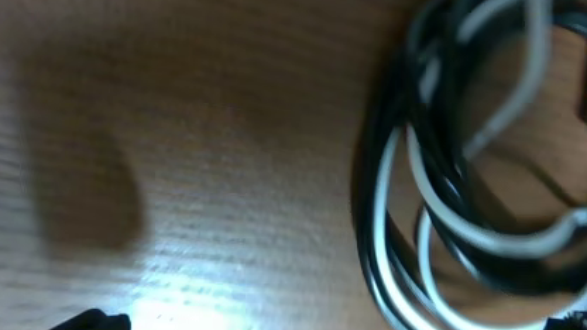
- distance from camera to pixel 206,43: 112 millimeters.
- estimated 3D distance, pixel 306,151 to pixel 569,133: 84 millimeters.
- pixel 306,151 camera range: 122 millimeters.
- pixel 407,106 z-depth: 114 millimeters.
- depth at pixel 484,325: 145 millimeters.
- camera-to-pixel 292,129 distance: 120 millimeters.
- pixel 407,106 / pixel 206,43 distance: 51 millimeters.
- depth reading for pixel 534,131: 134 millimeters.
